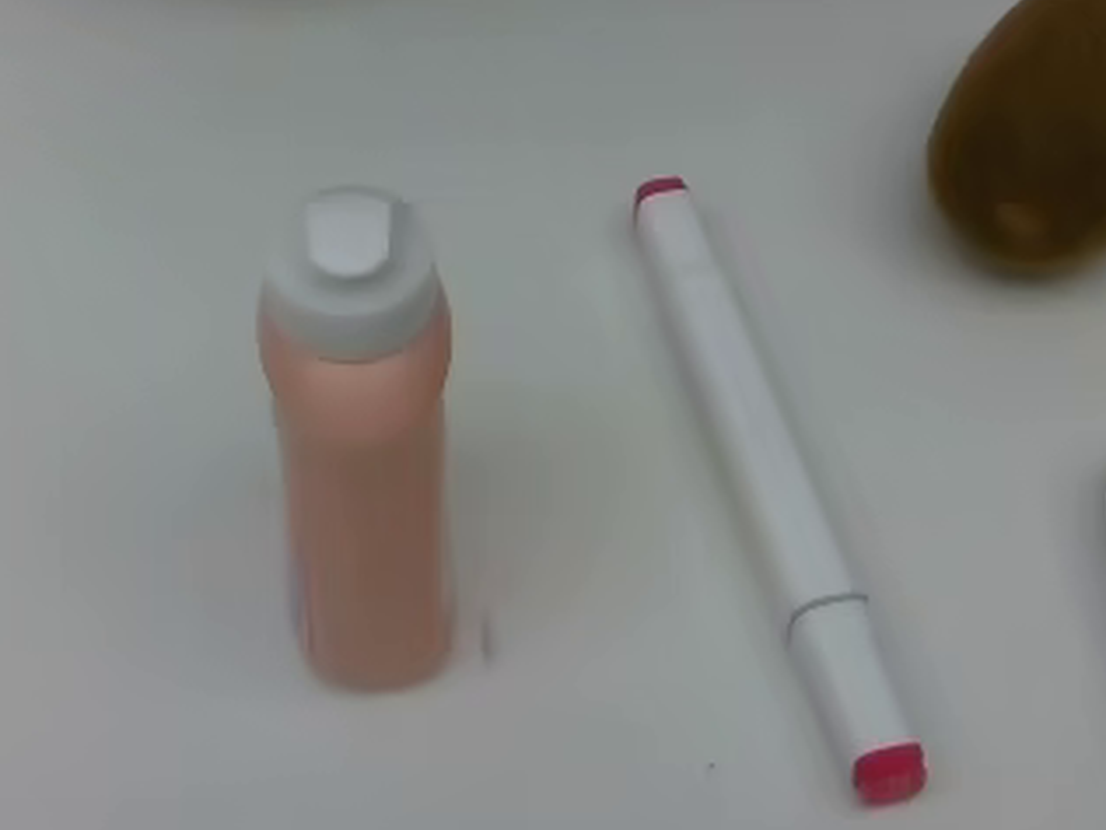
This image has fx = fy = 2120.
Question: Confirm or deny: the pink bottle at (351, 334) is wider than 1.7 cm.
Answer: yes

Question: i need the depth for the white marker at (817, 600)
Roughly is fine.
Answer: approximately 43 cm

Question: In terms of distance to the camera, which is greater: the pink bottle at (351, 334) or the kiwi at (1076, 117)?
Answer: the kiwi

